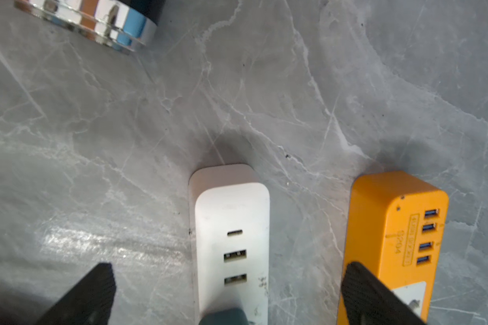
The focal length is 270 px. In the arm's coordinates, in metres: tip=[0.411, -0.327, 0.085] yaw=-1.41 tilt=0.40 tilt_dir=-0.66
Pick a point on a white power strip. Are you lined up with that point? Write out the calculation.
White power strip: pixel (229, 200)
Going straight down, the gripper lands at: (207, 218)
Offset right in the picture ~ 0.012 m
Offset up in the picture ~ 0.008 m
Picture right, in the arm's axes = (cos(yaw), sin(yaw)) = (cos(-1.41), sin(-1.41)) = (0.160, -0.987)
Picture up, in the arm's axes = (-sin(yaw), cos(yaw)) = (0.987, 0.160)
Move = offset right * picture right + offset up * picture up = 0.012 * (0.160, -0.987) + 0.008 * (0.987, 0.160) = (0.010, -0.011) m
Target = tip + move = (0.411, -0.327) + (0.010, -0.011) = (0.421, -0.338) m
Length of the move = sqrt(0.010**2 + (-0.011)**2) = 0.015 m
Lined up (within 0.02 m)? 0.015 < 0.02, so yes
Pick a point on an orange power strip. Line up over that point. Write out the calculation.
Orange power strip: pixel (398, 207)
Going straight down, the gripper lands at: (207, 218)
Offset right in the picture ~ 0.115 m
Offset up in the picture ~ -0.008 m, ignoring height (the point only appears above the landing spot because of the viewpoint)
Picture right, in the arm's axes = (cos(yaw), sin(yaw)) = (cos(-1.41), sin(-1.41)) = (0.160, -0.987)
Picture up, in the arm's axes = (-sin(yaw), cos(yaw)) = (0.987, 0.160)
Move = offset right * picture right + offset up * picture up = 0.115 * (0.160, -0.987) + (-0.008) * (0.987, 0.160) = (0.011, -0.115) m
Target = tip + move = (0.411, -0.327) + (0.011, -0.115) = (0.422, -0.442) m
Length of the move = sqrt(0.011**2 + (-0.115)**2) = 0.116 m
Already lined up (within 0.02 m)? 0.116 >= 0.02, so no
